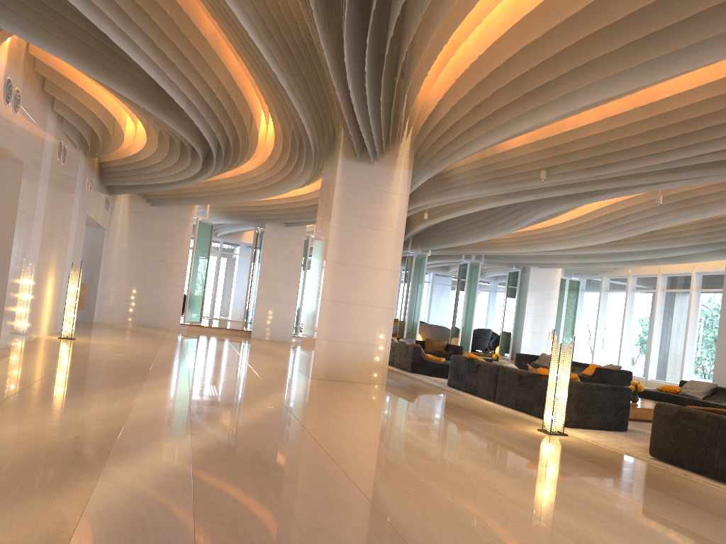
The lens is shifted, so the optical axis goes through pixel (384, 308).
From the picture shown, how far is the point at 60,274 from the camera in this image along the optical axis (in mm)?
12131

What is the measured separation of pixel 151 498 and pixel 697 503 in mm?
3832

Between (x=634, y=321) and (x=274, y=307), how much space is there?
11563 millimetres

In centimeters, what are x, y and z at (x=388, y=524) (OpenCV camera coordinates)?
(2, 114, 331)

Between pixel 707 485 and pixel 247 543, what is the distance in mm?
4258

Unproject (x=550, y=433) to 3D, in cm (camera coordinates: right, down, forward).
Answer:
(187, 142, 711)

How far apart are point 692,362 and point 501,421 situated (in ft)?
41.4

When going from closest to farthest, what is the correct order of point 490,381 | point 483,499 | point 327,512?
point 327,512
point 483,499
point 490,381

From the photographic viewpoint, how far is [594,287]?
22682mm

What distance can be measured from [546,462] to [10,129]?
24.5ft

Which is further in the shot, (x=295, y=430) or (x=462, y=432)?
(x=462, y=432)

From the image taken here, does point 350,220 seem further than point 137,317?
No

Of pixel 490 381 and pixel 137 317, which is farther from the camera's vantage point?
pixel 137 317

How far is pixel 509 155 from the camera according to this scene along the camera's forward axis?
9.93 meters

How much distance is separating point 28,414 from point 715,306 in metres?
17.3

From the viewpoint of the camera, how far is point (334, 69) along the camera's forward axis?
658cm

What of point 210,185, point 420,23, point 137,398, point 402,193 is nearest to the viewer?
point 137,398

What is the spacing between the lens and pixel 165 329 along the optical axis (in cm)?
1792

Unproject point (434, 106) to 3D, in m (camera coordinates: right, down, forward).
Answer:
(0.66, -2.64, 8.23)

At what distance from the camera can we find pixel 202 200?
16582 millimetres

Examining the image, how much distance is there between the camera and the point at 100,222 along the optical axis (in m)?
16.3

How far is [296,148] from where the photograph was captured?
11.7m

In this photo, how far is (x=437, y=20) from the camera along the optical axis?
589cm
